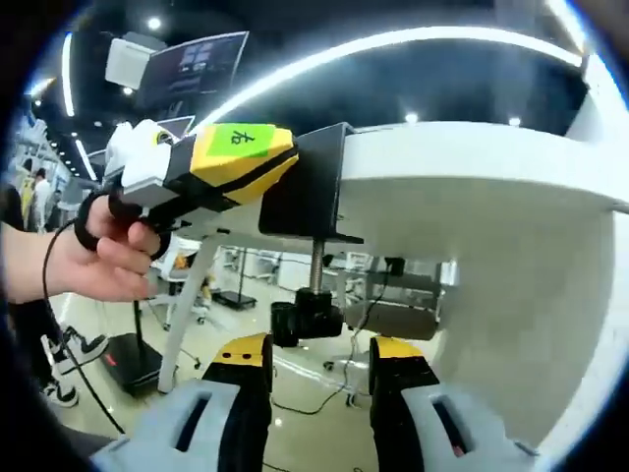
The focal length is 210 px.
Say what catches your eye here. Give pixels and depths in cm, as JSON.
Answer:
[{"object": "thin shiny screw", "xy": [314, 273], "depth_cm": 11.6}, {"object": "white desk", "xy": [472, 197], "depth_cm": 7.4}, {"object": "round black knob", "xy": [307, 321], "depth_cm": 10.3}]

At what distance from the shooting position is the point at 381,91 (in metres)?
2.26

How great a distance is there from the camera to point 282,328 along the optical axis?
10.0 centimetres

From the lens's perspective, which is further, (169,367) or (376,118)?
(376,118)

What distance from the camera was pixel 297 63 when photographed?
165.0cm

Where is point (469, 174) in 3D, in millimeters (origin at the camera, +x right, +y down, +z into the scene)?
(54, -23, 61)

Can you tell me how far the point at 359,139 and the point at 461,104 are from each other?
3.23 m

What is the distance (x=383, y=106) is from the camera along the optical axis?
8.306ft

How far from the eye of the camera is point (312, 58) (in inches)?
61.98

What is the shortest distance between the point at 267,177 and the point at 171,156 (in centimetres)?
5.5

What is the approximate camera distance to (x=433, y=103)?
217.8 centimetres

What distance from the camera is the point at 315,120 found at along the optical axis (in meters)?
3.14

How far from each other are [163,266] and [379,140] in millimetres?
1423

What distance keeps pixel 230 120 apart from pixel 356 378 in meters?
4.17

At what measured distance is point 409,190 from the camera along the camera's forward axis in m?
0.09

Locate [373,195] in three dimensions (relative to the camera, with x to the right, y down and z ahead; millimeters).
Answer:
(24, -20, 98)

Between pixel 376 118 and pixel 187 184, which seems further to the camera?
pixel 376 118

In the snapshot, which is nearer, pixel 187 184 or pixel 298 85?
pixel 187 184
